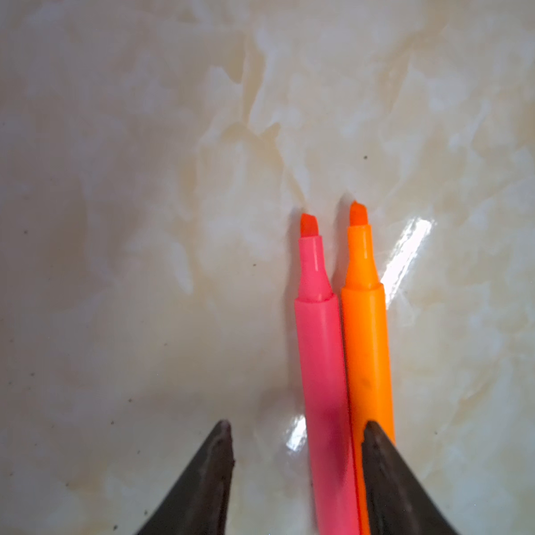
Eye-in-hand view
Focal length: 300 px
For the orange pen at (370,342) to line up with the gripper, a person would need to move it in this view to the left.
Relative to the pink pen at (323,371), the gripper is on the left.
